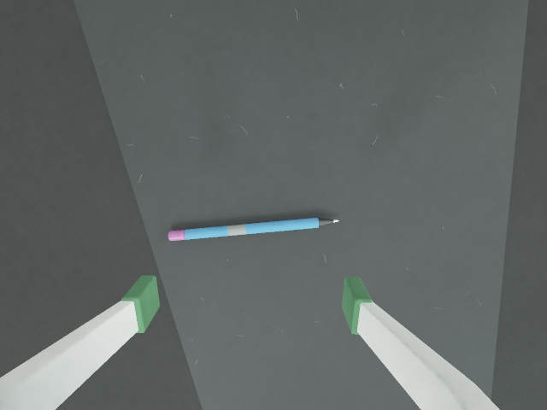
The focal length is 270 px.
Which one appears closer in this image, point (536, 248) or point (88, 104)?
point (88, 104)

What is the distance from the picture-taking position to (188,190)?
19.7 centimetres

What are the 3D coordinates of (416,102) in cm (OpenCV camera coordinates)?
(9.7, -6.9, 18.2)

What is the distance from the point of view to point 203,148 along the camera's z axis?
189mm

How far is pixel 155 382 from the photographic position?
0.248 meters

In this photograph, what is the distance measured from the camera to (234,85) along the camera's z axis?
0.177 meters

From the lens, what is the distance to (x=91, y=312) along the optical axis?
226mm

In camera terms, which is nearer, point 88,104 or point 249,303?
point 88,104

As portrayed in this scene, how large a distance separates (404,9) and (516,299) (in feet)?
0.800

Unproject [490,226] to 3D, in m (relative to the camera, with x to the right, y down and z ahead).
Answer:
(0.167, 0.017, 0.208)

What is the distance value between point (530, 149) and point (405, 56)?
4.51 inches

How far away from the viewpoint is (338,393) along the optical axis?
25.4cm

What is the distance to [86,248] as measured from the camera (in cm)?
20.9

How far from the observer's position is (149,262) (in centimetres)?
21.4

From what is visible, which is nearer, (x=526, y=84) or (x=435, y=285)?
(x=526, y=84)

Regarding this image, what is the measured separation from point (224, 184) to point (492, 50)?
0.197 meters

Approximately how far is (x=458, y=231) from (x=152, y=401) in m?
0.310
